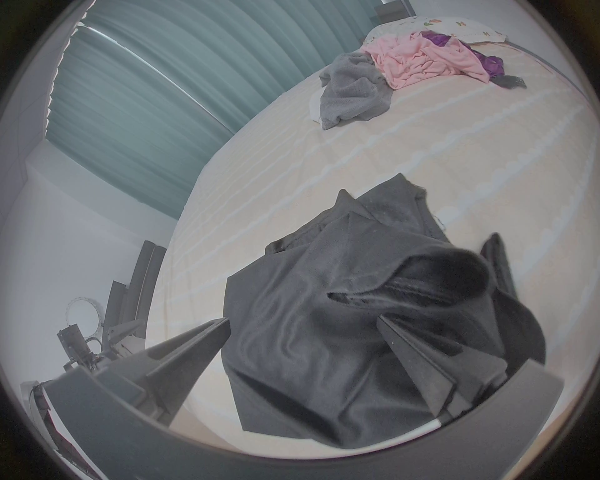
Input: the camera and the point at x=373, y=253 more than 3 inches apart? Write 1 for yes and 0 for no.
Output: 1
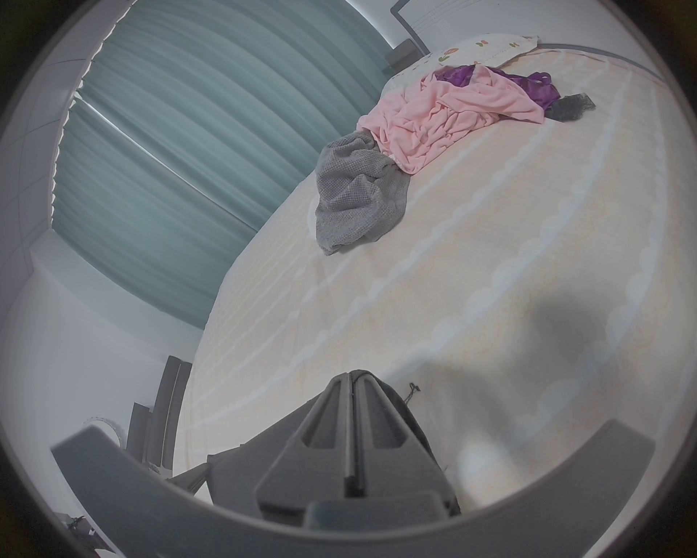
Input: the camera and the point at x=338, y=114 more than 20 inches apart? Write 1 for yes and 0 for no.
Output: 1
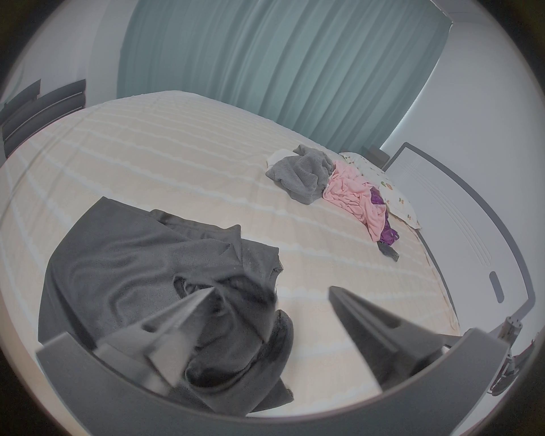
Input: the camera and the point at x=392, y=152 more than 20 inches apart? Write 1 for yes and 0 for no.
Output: 1
